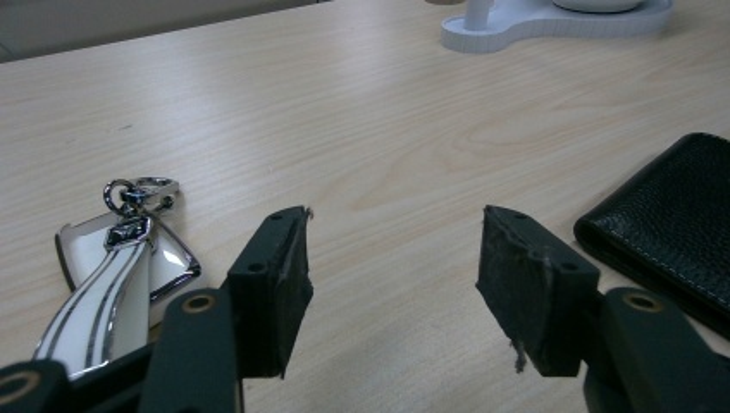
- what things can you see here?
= a white and silver keychain, a black wallet, a pale grey base, a light wood table and the dark gripper fingers.
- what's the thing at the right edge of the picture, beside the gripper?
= a black leather-look wallet
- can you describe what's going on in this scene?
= a dark two-fingered gripper is open over a light wood-grain tabletop, with nothing between its fingers. there's a white and silver keychain on the left and a black textured item on the right. part of a pale grey stand or base shows at the top.
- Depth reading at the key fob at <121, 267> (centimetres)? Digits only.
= 12.7
